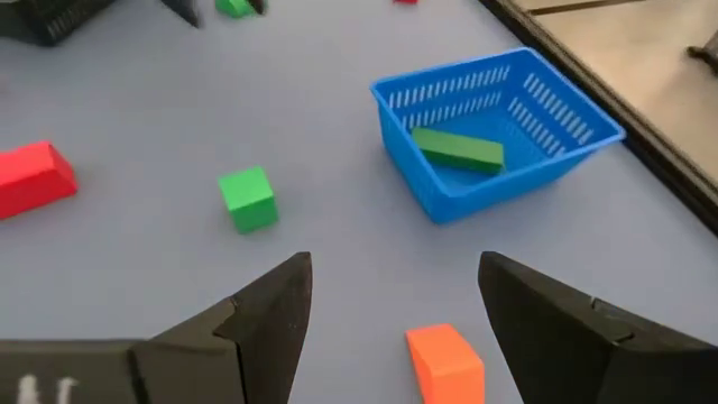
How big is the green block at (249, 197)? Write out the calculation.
Real size ≈ 4.0 cm
Edge pixels: (239, 171), (260, 227)
Apparent size = √((260 − 239)² + (227 − 171)²) = 60 px
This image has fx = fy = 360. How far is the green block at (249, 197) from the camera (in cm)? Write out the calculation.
Depth = focal length × real size / apparent size = 360 × 4.0 / 60 = 24.0 cm
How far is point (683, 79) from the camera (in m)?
1.847
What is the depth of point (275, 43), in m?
0.373
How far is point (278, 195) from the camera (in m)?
0.268
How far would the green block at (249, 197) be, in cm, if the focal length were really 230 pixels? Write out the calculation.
Depth = focal length × real size / apparent size = 230 × 4.0 / 60 = 15.3 cm
